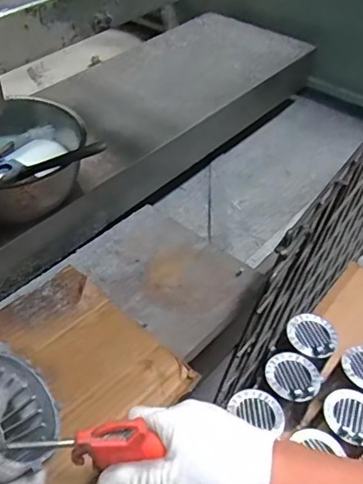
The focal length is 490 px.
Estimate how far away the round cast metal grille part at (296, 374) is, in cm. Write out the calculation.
Edge pixels: (264, 377), (321, 377)
Physical size ≈ 9.5 cm
Size in pixels = 321 - 264 = 57 px
Distance from the camera = focal length · physical size / size in pixels = 490 · 9.5 / 57 = 81.7 cm
